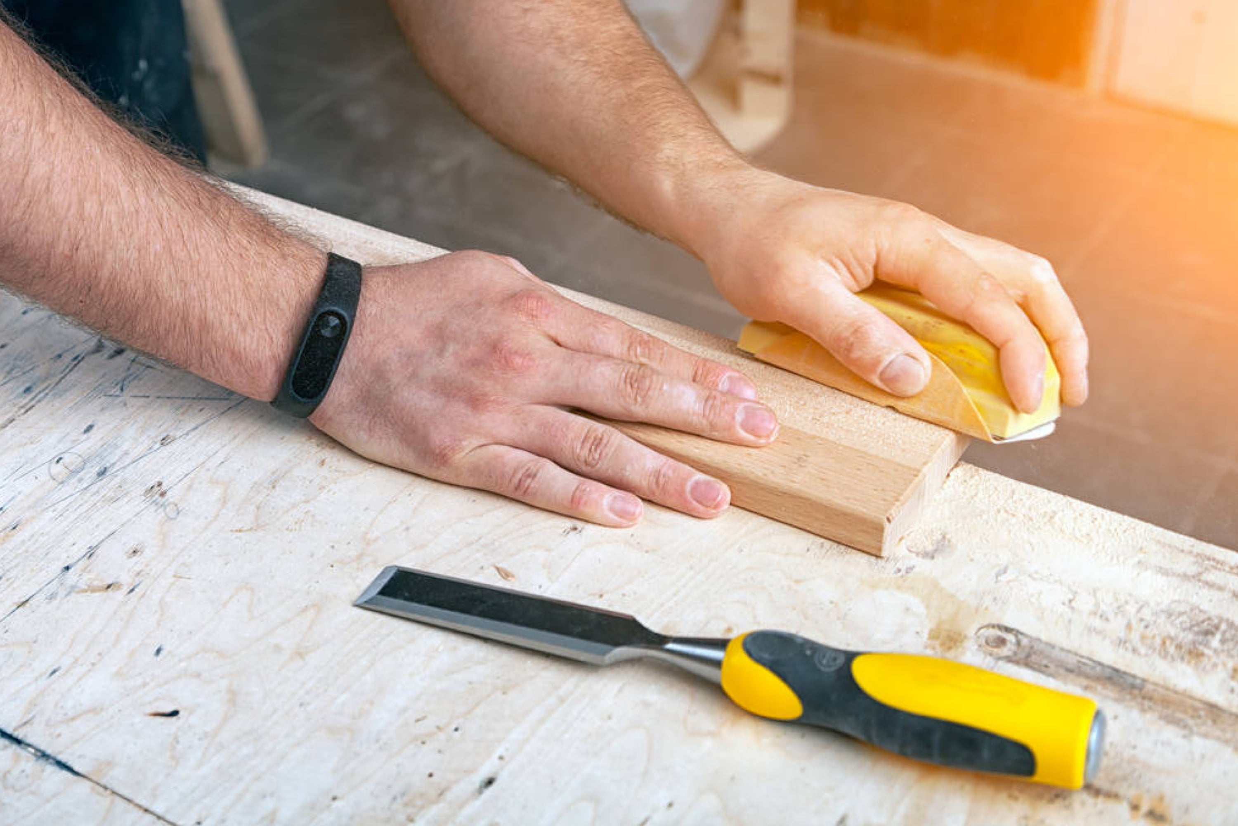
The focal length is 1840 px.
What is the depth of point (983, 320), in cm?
71.3
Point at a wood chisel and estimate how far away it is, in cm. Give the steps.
Location: (794, 677)
Edges: (373, 585), (1097, 746)
Size in pixels = sqrt((1097 - 373)**2 + (746 - 585)**2) = 742 px
Actual size ~ 24.2 cm
Distance = focal length * actual size / size in pixels = 1840 * 24.2 / 742 = 60.0 cm
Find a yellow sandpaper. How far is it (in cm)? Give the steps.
Location: (950, 379)
Edges: (744, 327), (1059, 404)
Size in pixels = sqrt((1059 - 744)**2 + (404 - 327)**2) = 324 px
Actual size ~ 12.7 cm
Distance = focal length * actual size / size in pixels = 1840 * 12.7 / 324 = 72.1 cm
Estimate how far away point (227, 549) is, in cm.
68.3
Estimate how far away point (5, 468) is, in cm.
72.8
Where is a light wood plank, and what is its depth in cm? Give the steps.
Location: (811, 449)
Edges: (251, 192), (925, 499)
Size in pixels = sqrt((925 - 251)**2 + (499 - 192)**2) = 741 px
Actual size ~ 28.3 cm
Distance = focal length * actual size / size in pixels = 1840 * 28.3 / 741 = 70.3 cm
